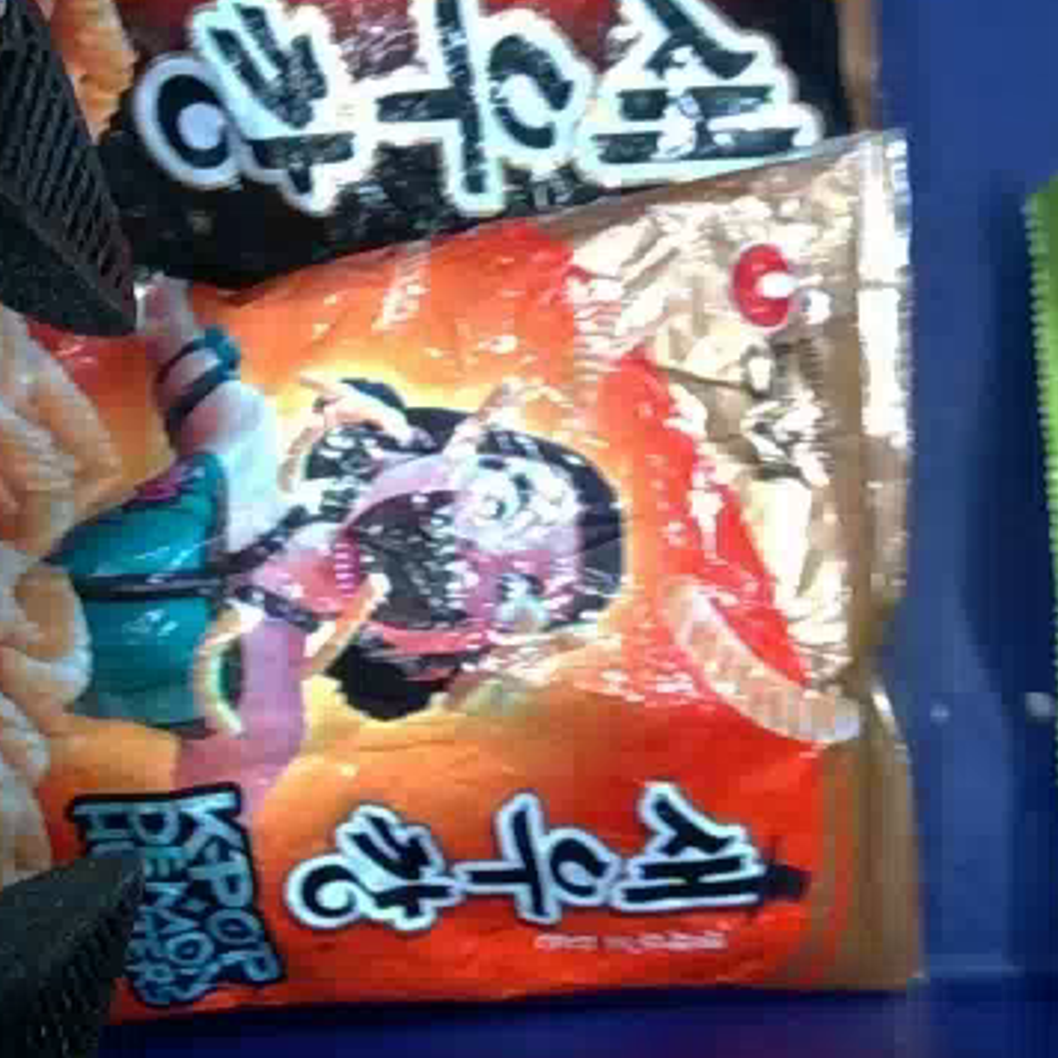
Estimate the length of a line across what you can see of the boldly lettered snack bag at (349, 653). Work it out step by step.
True size ≈ 14.3 cm
Edges: (320, 267), (375, 997)
Size in the image = sqrt((375 - 320)^2 + (997 - 267)^2) = 732 px
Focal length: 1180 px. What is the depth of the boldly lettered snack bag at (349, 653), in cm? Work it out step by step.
Distance from the camera = focal length * true size / size in the image = 1180 * 14.3 / 732 = 23.1 cm
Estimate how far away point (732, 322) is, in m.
0.217
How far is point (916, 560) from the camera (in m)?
0.258
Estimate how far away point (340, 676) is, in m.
0.214
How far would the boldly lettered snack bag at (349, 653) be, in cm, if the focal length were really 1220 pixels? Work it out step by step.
Distance from the camera = focal length * true size / size in the image = 1220 * 14.3 / 732 = 23.8 cm
